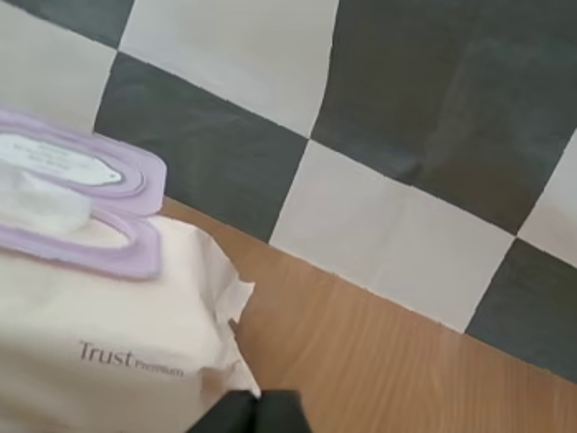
Is distance camera to the open lid located at (52, 154) smaller than 0.6 m? (Y/N)
Y
What's the distance to point (286, 258) from the camera position? (Unit: m) Tell me briefly.
The z-distance from the camera to point (286, 258) is 0.464 m.
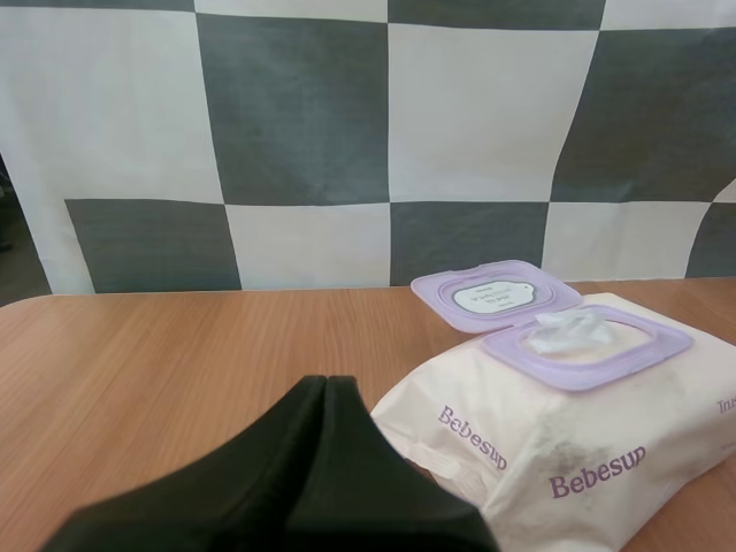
Is distance camera to the crumpled white wipe located at (570, 334) smaller than 0.17 m? (Y/N)
N
What's the distance to point (562, 92) from the camera position? (Unit: m) Tell me briefly.
The z-distance from the camera to point (562, 92) is 0.355 m.
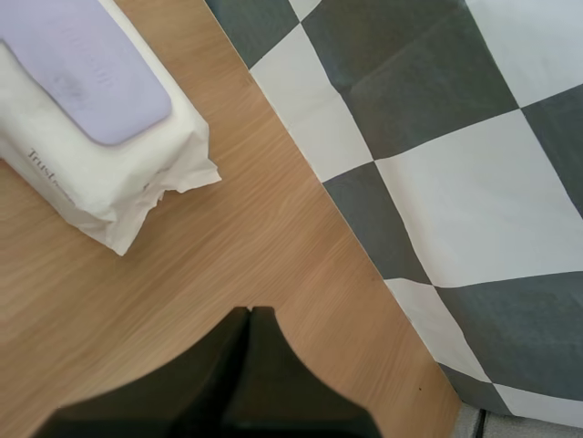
Is distance camera to the lid located at (86, 74) smaller than 0.4 m? (Y/N)
Y
What's the distance to point (189, 256) from the camera position? (Unit: m) Tell me briefly.
The z-distance from the camera to point (189, 256) is 0.315 m.
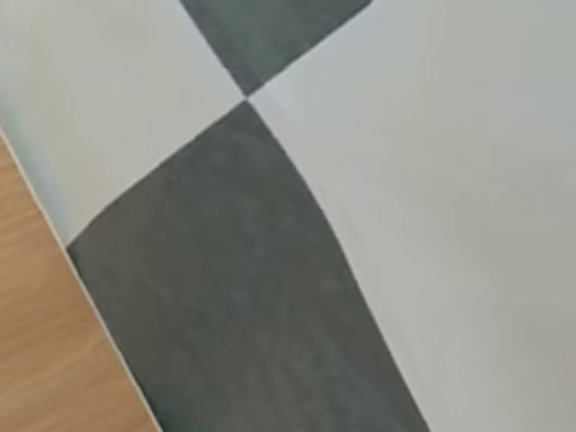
Is distance camera to point (281, 60) smaller than 0.097 m? (Y/N)
N
What's the distance to point (486, 56) from the camera position? (Unit: m) Tell me briefly.
The z-distance from the camera to point (486, 56) is 0.192 m.
